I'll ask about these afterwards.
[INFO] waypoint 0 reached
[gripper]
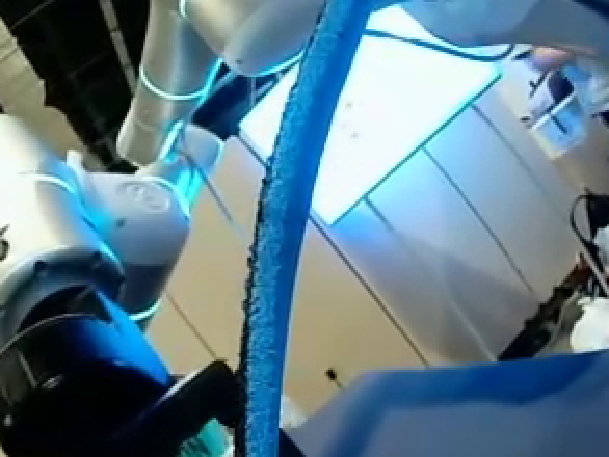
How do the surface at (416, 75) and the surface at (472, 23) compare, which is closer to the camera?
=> the surface at (472, 23)
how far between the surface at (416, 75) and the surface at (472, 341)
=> 134 cm
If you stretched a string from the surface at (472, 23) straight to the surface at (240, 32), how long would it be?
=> 31 cm
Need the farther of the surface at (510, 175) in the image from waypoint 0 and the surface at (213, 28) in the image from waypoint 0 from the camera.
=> the surface at (510, 175) in the image from waypoint 0
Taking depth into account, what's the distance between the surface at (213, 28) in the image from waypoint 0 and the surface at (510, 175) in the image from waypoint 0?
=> 248 cm
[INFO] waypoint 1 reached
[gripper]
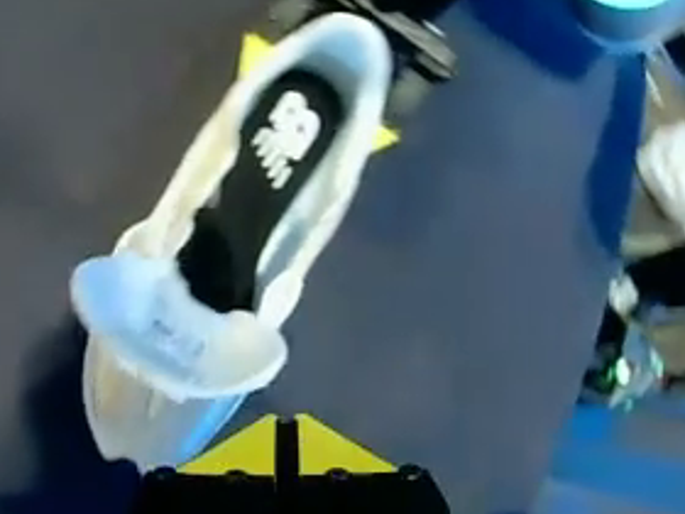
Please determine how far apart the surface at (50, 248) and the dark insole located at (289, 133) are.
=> 17 cm
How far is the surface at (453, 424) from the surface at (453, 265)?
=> 13 cm
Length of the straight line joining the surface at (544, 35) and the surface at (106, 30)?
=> 42 cm
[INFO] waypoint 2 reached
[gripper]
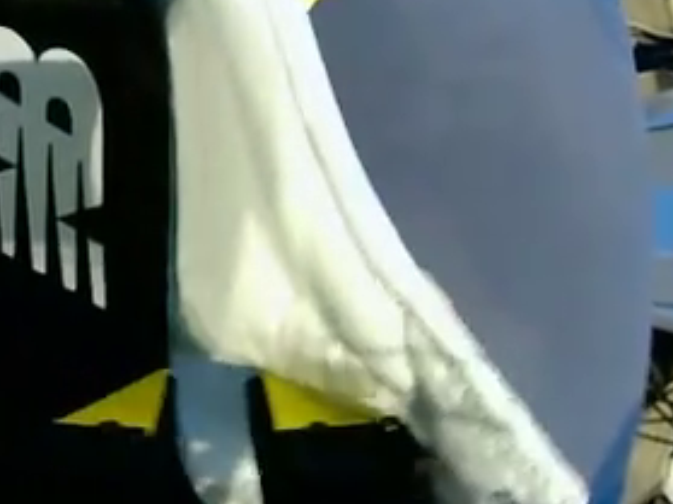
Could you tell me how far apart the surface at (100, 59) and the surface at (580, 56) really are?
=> 26 cm
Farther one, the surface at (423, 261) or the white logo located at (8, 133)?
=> the surface at (423, 261)
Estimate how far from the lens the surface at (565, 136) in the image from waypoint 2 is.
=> 24 cm
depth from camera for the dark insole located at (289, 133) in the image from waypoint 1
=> 32 cm
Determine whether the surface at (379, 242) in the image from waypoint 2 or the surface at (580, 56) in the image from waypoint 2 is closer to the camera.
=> the surface at (379, 242) in the image from waypoint 2
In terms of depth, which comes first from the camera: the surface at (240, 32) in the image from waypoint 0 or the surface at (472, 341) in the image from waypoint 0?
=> the surface at (240, 32) in the image from waypoint 0
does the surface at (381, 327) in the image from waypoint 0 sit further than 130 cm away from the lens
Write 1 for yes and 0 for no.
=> 1
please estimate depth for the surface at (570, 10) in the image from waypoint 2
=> 25 cm
